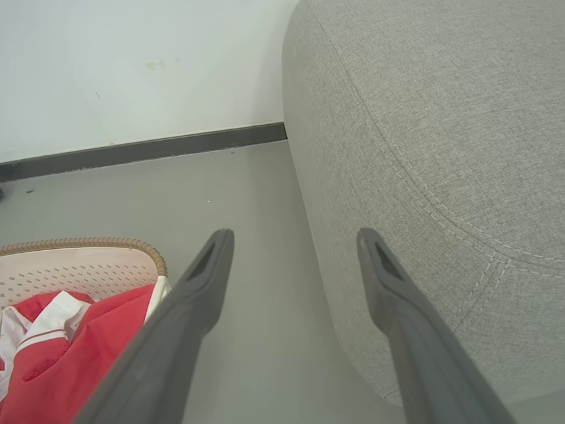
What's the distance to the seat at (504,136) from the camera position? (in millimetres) approximately 182 mm
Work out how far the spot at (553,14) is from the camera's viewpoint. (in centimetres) approximately 25.1 cm
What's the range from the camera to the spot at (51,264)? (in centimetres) approximately 42.3 cm
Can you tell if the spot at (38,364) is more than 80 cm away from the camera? no
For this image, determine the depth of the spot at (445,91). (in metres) approximately 0.217 m
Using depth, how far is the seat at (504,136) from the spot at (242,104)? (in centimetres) approximately 54.3 cm
